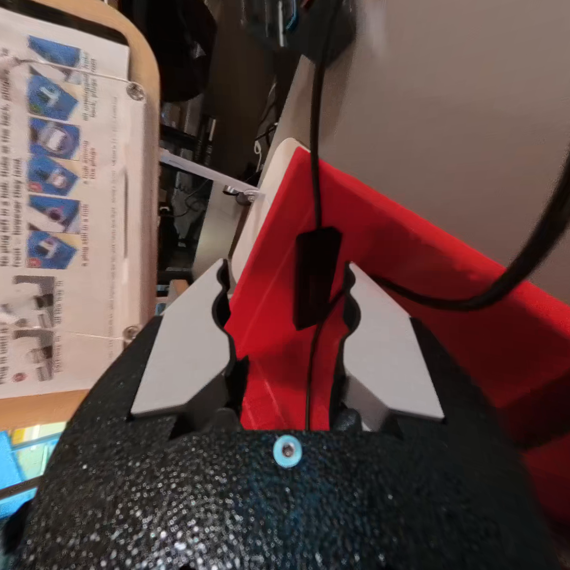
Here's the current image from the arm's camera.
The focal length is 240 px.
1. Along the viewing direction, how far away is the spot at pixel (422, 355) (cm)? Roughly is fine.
8
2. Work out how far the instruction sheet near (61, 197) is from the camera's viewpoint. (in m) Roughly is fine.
0.19
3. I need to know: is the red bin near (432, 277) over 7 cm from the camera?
Yes
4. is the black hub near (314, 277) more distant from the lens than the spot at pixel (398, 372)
Yes
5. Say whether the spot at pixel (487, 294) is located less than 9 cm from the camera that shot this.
Yes
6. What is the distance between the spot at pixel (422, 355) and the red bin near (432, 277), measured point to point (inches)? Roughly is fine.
4
